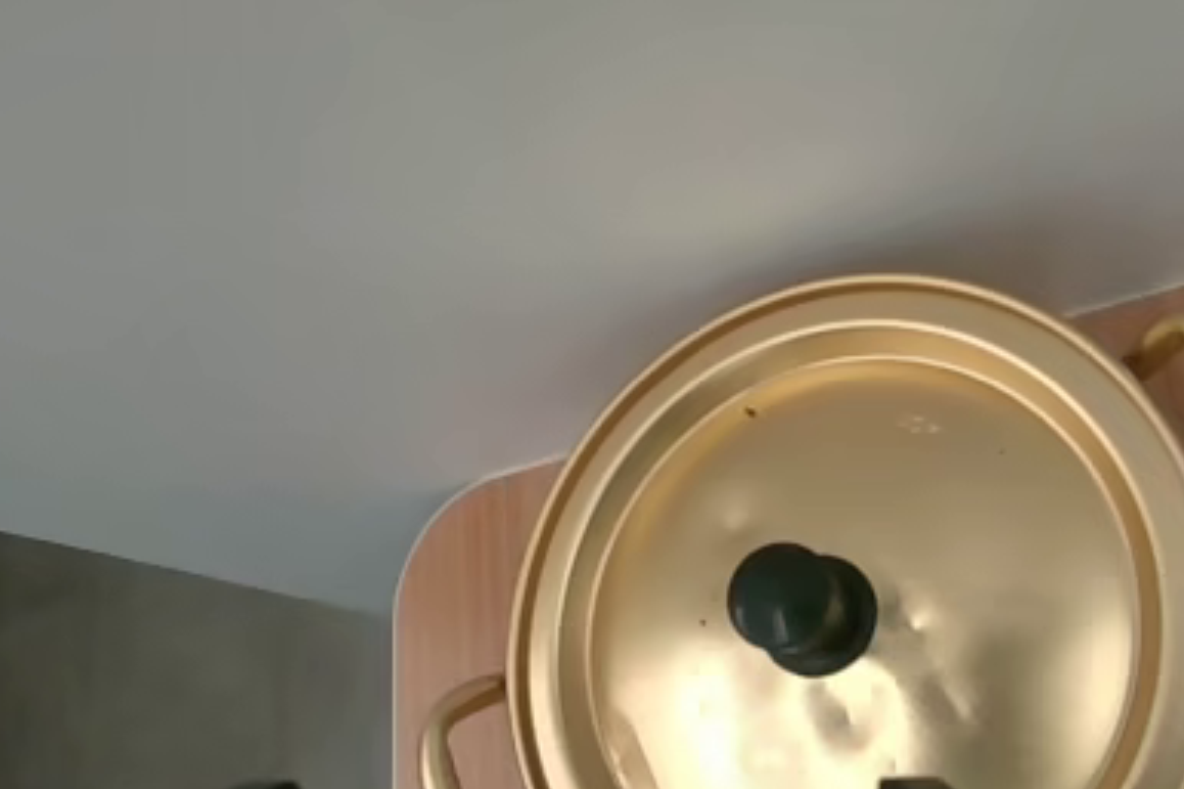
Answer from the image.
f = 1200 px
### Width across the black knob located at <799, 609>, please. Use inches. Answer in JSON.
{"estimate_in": 1.4}

